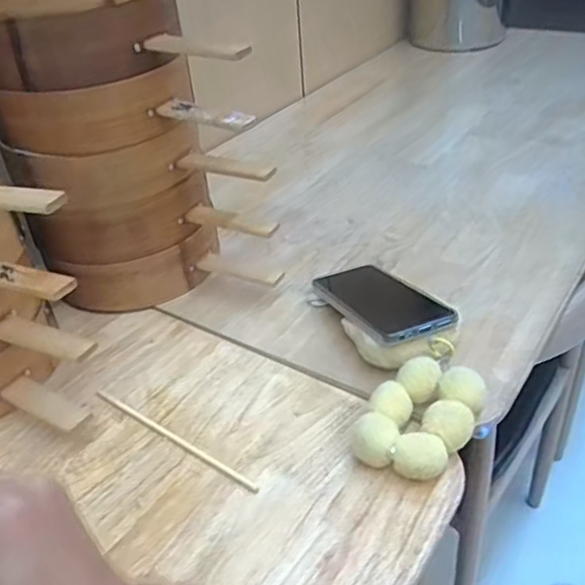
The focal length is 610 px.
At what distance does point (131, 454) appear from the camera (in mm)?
514

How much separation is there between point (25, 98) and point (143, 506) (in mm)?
360

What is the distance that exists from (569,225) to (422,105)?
494mm

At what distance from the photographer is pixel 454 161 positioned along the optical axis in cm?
91.2

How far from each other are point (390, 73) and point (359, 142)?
33.3 cm

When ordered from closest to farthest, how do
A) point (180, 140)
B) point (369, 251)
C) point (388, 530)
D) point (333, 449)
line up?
1. point (388, 530)
2. point (333, 449)
3. point (180, 140)
4. point (369, 251)

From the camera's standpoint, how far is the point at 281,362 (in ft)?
1.916

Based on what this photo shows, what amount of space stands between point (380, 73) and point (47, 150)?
846 mm

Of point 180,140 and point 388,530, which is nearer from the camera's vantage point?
point 388,530

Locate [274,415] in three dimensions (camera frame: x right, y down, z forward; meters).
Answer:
(-0.016, 0.106, 0.532)

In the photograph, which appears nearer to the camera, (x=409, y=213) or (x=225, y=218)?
(x=225, y=218)

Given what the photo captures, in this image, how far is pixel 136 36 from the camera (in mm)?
536

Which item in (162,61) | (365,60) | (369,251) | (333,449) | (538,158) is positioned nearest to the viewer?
(333,449)

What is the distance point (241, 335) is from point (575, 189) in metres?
0.478

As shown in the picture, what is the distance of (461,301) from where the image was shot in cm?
63.7

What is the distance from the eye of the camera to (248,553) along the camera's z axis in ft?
1.431

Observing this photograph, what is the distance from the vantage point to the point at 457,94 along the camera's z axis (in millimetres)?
1157

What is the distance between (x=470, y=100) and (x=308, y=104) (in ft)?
0.984

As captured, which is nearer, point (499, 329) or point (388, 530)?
point (388, 530)

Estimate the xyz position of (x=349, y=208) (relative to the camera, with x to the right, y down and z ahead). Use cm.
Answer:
(7.5, -11.1, 81.1)

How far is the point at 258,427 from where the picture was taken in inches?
20.59

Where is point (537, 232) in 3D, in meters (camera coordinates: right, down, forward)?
(0.288, -0.071, 0.721)

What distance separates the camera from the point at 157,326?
0.647 meters
